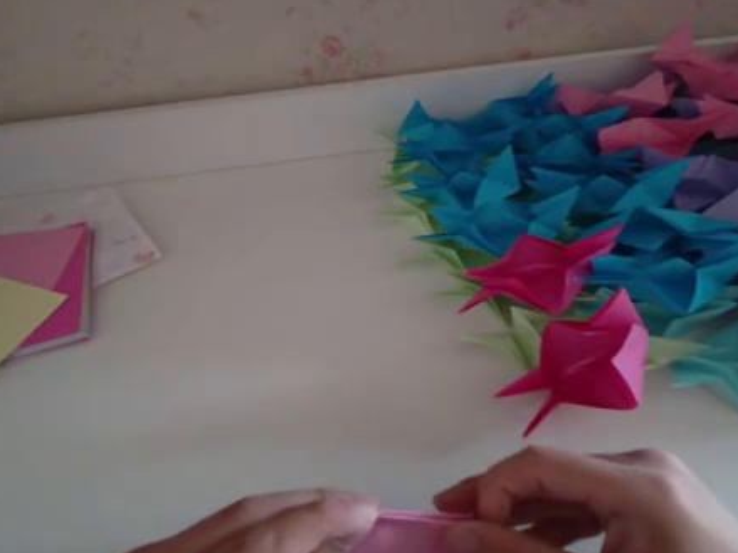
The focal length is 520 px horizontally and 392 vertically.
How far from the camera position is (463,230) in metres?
0.37

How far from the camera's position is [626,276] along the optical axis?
0.32 m

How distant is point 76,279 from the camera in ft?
1.40

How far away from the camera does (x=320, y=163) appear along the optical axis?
0.50 meters

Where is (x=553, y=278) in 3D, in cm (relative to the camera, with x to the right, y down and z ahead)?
(11.4, -0.1, 32.5)

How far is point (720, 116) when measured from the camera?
0.39m

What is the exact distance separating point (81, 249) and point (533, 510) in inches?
16.22

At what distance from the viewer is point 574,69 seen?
45.2 centimetres

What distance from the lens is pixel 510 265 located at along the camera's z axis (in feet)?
1.10

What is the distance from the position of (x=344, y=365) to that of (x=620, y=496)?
18.7 centimetres

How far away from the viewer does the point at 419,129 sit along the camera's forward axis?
0.45 meters

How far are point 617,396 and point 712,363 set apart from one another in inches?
2.79

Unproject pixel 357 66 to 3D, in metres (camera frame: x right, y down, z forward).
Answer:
(-0.010, -0.268, 0.470)

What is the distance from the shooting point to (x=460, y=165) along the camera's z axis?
1.445 ft

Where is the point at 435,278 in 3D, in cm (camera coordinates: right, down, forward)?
(5.2, 0.0, 40.1)
